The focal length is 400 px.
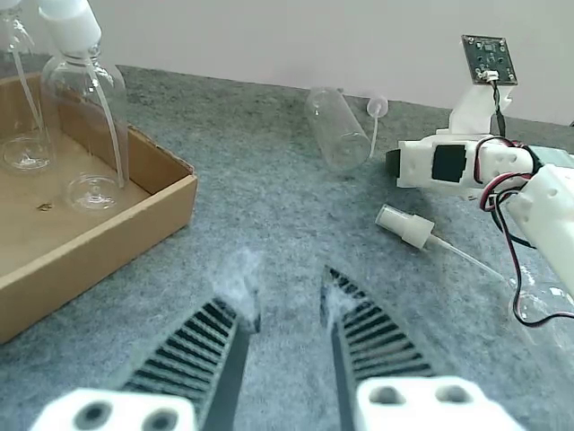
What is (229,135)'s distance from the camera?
1.161 feet

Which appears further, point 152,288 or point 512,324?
point 512,324

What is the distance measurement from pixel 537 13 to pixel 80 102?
1.606 ft

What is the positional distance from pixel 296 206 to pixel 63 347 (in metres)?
0.17

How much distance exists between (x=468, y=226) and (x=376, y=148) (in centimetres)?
11.1

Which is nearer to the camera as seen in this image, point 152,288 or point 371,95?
point 152,288

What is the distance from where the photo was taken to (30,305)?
0.19 metres

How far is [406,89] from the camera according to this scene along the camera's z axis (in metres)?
0.50

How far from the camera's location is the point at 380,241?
0.30 meters

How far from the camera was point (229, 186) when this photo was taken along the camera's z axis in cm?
30.7

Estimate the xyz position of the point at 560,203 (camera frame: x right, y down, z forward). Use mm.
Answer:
(142, -6, 210)

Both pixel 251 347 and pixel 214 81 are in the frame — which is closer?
pixel 251 347

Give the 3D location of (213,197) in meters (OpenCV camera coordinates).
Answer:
(-0.053, -0.013, 0.295)

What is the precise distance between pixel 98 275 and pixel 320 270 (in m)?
0.13

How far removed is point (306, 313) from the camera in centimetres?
24.0

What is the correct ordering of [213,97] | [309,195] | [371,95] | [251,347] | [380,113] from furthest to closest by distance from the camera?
[371,95] > [380,113] > [213,97] > [309,195] > [251,347]

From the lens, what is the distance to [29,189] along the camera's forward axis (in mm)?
263

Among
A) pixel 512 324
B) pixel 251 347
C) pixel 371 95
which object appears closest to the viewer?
pixel 251 347

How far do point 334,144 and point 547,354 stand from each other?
0.23 meters

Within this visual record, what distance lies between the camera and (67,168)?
0.924ft

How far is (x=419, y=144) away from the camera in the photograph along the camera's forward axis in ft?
1.01

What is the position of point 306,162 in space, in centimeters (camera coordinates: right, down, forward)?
(1.7, -4.4, 34.7)

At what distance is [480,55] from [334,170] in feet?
0.44
